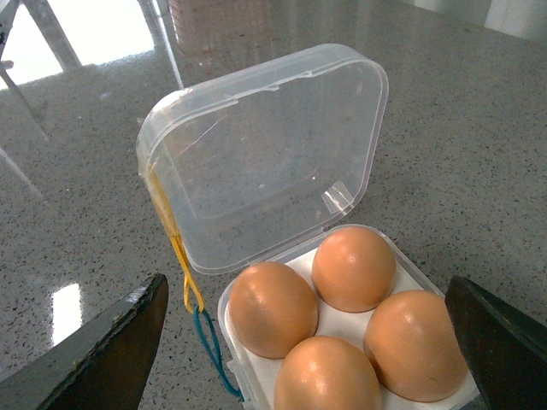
### Compute the up-down displacement of the egg at column 272, row 307 from the gripper's pointing axis in the gripper frame. Measure in cm. Roughly is fine. Format: JSON Count down as positive.
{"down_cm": 4}

